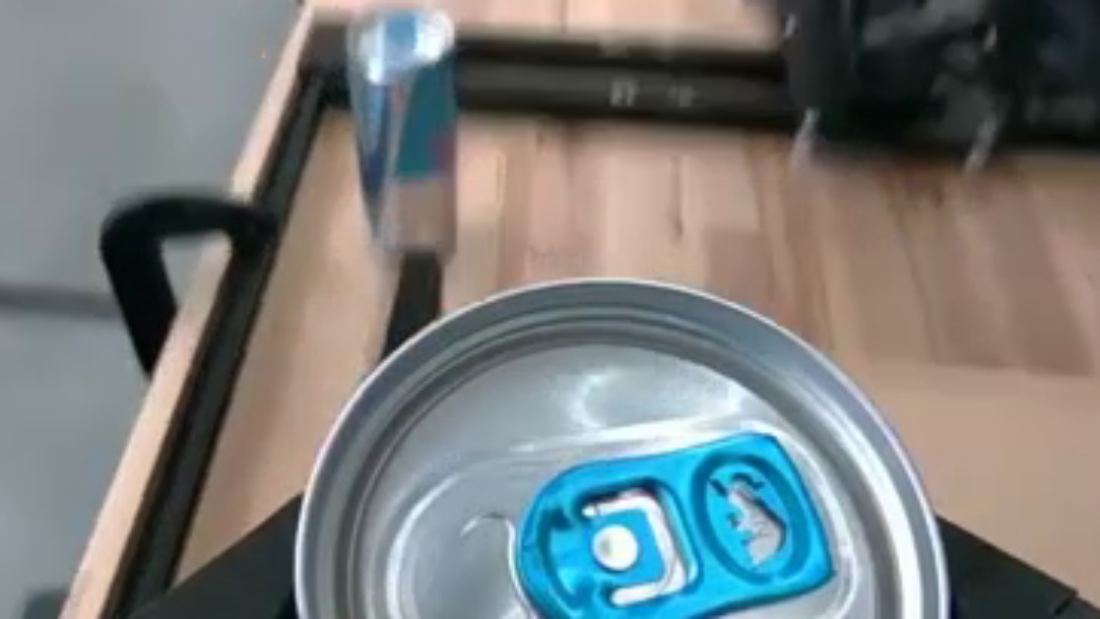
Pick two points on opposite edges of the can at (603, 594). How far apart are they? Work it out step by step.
True size ≈ 5.0 cm
Edges: (297, 594), (946, 594)
Size in pixels = 946 − 297 = 649 px
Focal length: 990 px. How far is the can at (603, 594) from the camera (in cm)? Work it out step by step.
Distance from the camera = focal length × true size / size in pixels = 990 × 5.0 / 649 = 7.6 cm
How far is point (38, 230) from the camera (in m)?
1.864
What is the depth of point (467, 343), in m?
0.092
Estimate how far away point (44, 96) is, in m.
2.166
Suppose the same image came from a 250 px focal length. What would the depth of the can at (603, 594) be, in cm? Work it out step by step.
Distance from the camera = focal length × true size / size in pixels = 250 × 5.0 / 649 = 1.9 cm
